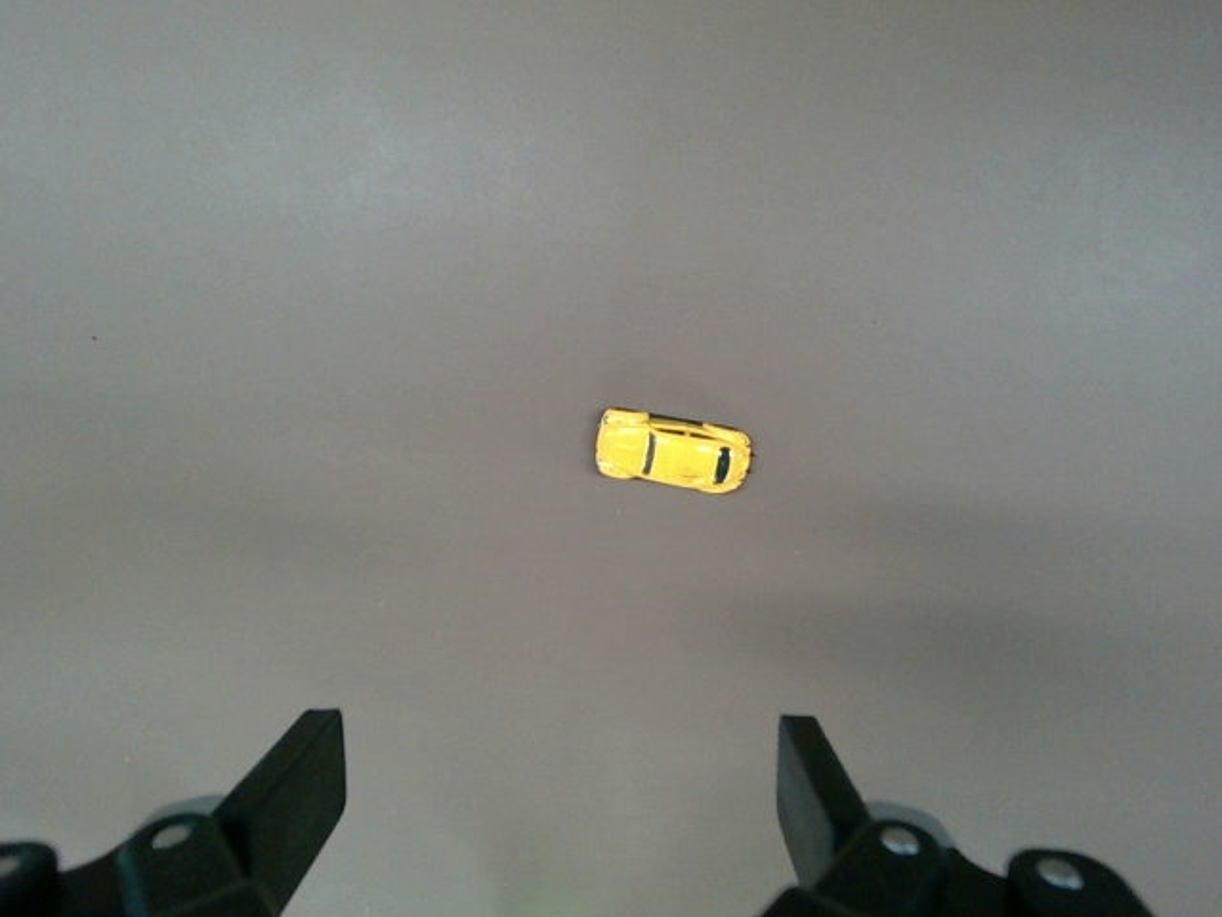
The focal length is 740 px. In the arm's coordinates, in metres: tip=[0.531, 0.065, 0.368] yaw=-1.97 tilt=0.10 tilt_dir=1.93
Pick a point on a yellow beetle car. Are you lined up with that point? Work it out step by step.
Yellow beetle car: at (652, 447)
Spot straight below the gripper: (632, 454)
Error right in the picture: about 0.013 m
Error up in the picture: about 0.005 m
Picture right, in the arm's axes = (cos(yaw), sin(yaw)) = (cos(-1.97), sin(-1.97)) = (-0.389, -0.921)
Picture up, in the arm's axes = (-sin(yaw), cos(yaw)) = (0.921, -0.389)
Move = error right * picture right + error up * picture up = 0.013 * (-0.389, -0.921) + 0.005 * (0.921, -0.389) = (0.000, -0.014) m
Goal = tip + move = (0.531, 0.065) + (0.000, -0.014) = (0.531, 0.051) m
Distance to move = sqrt(0.000^2 + (-0.014)^2) = 0.014 m
Lined up (within 0.02 m)? 0.014 < 0.02, so yes
